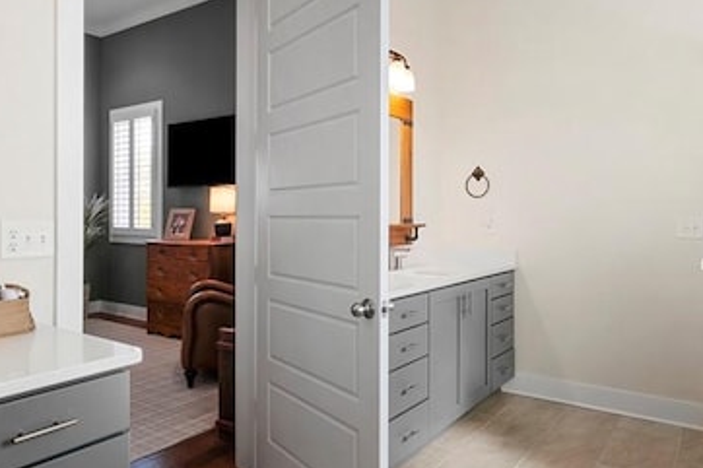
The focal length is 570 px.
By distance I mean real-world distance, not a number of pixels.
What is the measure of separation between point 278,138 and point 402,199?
140cm

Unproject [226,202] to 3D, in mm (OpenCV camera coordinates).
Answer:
(-1167, -290, 5133)

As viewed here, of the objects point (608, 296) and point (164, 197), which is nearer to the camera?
point (608, 296)

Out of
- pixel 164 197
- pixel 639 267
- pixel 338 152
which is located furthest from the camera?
pixel 164 197

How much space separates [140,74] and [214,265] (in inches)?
121

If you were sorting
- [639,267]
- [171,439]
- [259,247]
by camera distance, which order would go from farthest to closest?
1. [639,267]
2. [171,439]
3. [259,247]

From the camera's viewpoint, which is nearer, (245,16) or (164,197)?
(245,16)

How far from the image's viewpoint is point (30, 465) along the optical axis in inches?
42.1

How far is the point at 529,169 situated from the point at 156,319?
3593 millimetres

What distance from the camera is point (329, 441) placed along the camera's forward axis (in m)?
2.02

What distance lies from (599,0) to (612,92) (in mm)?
568

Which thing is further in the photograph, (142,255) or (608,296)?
(142,255)

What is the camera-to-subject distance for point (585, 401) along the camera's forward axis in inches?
143

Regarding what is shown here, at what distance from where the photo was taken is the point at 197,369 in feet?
12.4

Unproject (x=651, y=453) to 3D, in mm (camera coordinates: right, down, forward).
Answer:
(1439, 1059, 2967)

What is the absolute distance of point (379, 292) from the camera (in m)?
1.78

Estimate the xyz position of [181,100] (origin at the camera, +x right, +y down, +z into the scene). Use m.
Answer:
(-1.73, -1.36, 5.55)

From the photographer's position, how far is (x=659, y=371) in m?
3.42

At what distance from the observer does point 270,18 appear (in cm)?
232

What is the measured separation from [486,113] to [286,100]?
2.03 metres

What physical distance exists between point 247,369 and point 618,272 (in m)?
2.26

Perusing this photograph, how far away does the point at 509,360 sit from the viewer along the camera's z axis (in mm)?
3802

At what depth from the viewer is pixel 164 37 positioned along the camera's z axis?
5.63 metres
